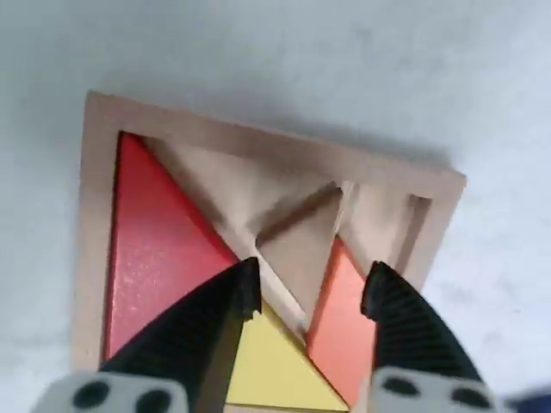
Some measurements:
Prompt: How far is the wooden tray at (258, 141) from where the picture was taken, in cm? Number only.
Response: 12.2

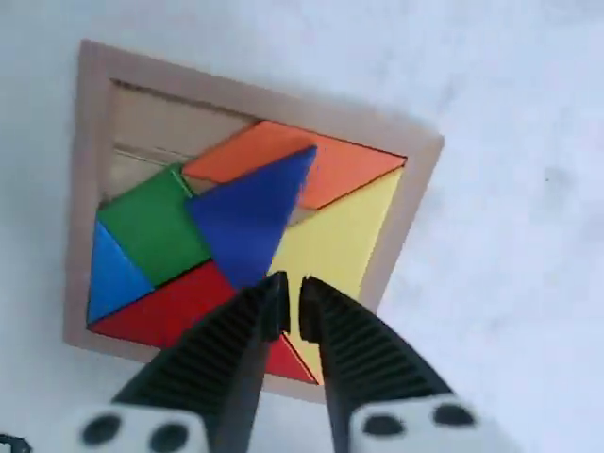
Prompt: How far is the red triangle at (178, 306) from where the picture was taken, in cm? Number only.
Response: 16.2

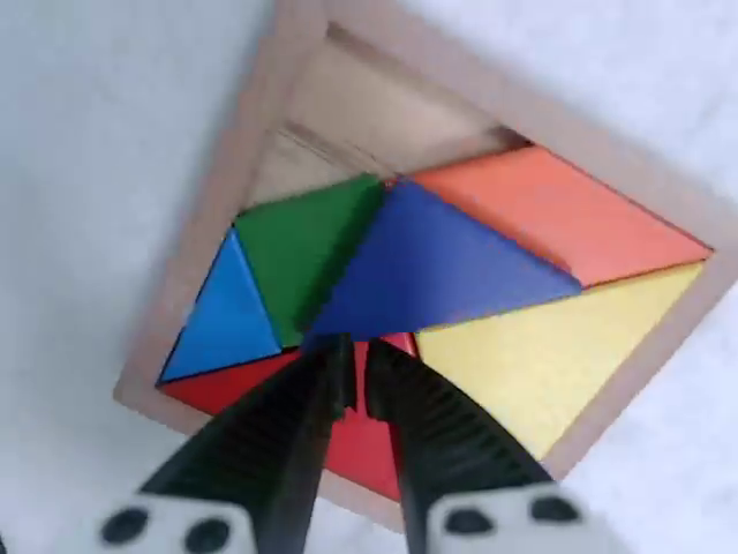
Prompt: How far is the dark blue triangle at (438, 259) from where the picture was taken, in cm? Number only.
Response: 11.5

